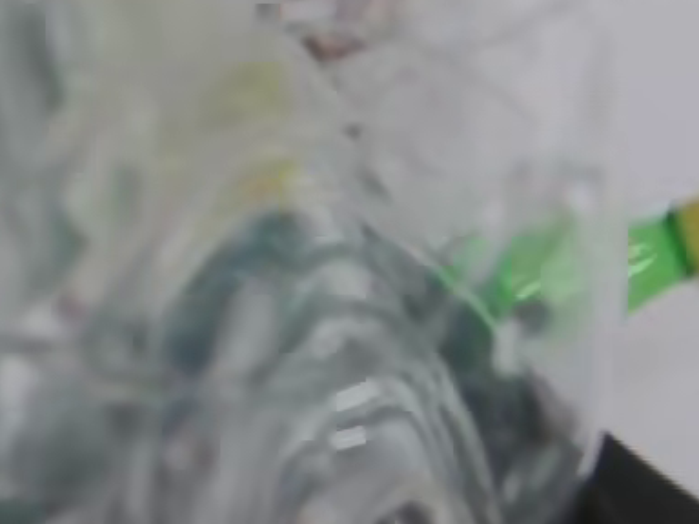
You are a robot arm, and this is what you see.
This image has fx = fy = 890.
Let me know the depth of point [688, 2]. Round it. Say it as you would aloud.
Seventeen inches.
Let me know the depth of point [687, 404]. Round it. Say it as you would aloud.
Seventeen inches.
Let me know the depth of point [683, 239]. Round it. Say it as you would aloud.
Fourteen inches.
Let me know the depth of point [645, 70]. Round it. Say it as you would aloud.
Seventeen inches.
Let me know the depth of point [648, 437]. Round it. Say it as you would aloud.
Seventeen inches.
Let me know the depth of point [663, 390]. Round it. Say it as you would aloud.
Seventeen inches.
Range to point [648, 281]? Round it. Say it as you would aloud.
Fourteen inches.
